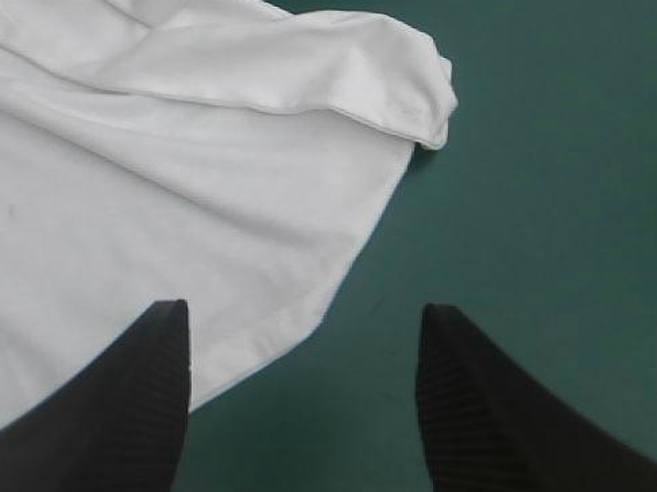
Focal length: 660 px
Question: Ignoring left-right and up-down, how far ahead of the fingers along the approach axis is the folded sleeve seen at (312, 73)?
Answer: 0.272 meters

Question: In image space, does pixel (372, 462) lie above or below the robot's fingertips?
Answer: below

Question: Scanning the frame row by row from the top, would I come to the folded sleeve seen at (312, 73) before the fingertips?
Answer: yes

